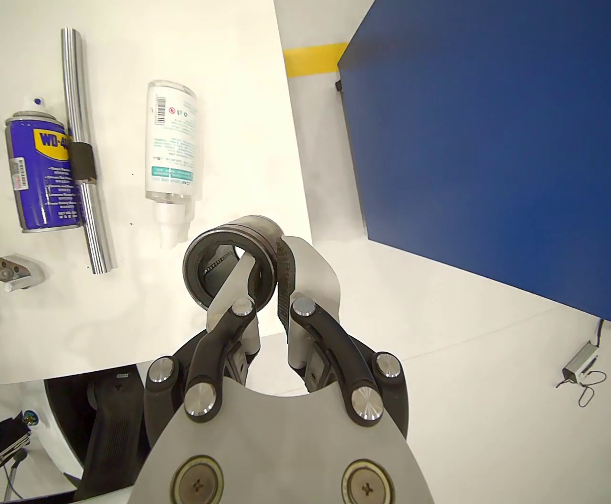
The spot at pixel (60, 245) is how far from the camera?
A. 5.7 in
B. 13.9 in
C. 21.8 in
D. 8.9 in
D
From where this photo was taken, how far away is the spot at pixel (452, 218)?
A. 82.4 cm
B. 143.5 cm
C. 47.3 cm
C
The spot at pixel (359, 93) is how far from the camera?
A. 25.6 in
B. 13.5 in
A
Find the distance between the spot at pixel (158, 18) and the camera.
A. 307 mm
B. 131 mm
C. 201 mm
C
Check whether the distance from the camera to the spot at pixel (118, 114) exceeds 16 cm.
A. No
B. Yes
B
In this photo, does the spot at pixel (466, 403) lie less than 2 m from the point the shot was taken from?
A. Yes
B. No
A
